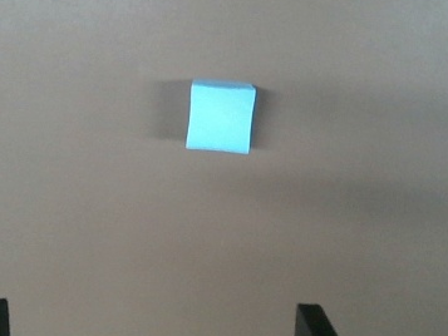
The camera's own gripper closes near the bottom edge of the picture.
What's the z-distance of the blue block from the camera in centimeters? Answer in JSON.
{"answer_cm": 44.8}
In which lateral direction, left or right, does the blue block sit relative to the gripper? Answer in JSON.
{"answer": "right"}
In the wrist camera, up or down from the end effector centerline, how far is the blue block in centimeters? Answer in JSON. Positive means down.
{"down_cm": -7.6}
